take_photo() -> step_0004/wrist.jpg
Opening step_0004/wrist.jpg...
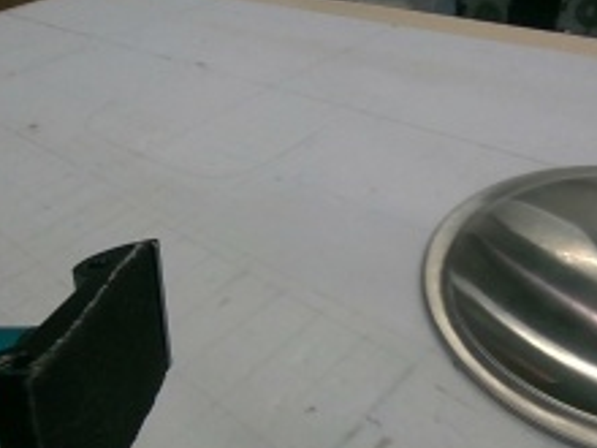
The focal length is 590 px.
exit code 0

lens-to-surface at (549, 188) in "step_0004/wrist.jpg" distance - 0.241 m
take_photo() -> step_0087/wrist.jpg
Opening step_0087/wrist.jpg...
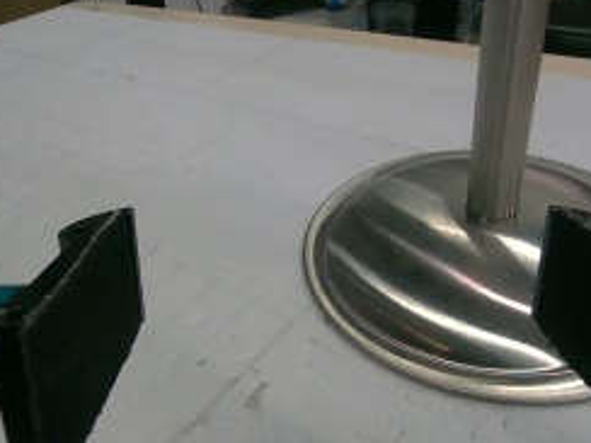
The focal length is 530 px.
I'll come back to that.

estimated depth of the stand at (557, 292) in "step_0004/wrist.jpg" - 0.189 m
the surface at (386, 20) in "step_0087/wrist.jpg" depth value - 1.708 m
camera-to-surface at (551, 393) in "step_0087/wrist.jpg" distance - 0.156 m
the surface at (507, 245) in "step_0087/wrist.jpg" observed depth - 0.198 m
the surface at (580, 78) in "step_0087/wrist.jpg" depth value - 0.332 m
